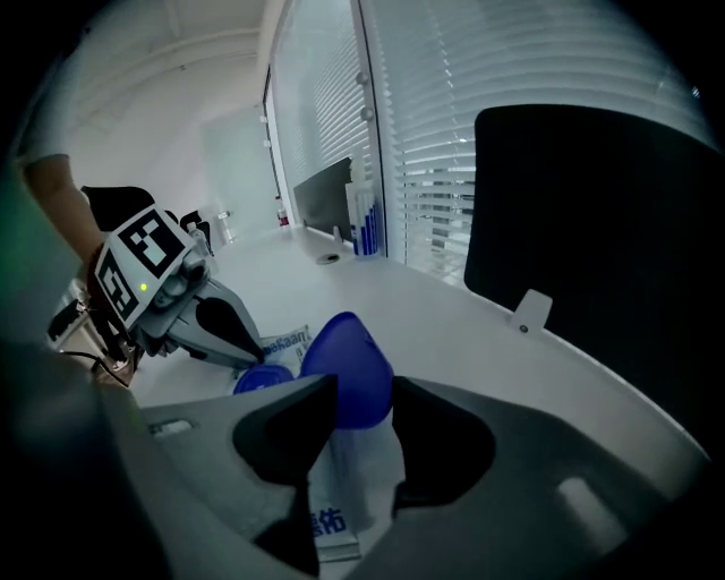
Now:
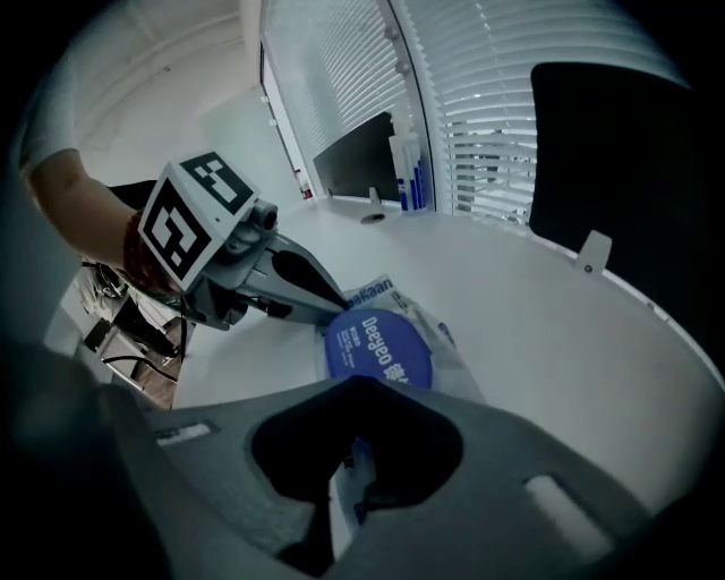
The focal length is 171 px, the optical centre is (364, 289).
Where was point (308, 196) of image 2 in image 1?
[284, 223]
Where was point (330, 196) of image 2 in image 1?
[304, 226]
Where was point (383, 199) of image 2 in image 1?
[344, 239]
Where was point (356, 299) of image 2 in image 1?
[272, 347]
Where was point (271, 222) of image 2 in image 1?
[199, 274]
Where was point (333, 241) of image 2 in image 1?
[284, 279]
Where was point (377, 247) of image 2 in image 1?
[317, 292]
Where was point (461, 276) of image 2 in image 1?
[379, 336]
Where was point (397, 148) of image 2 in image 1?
[351, 196]
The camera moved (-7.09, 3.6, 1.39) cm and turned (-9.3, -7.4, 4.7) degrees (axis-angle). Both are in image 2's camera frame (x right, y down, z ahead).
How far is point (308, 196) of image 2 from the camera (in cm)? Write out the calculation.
In image 1: (284, 223)
Lens distortion: too large to triangulate
Depth ≈ 91.3 cm
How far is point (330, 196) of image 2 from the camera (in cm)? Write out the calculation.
In image 1: (304, 226)
Lens distortion: too large to triangulate
Depth ≈ 90.9 cm
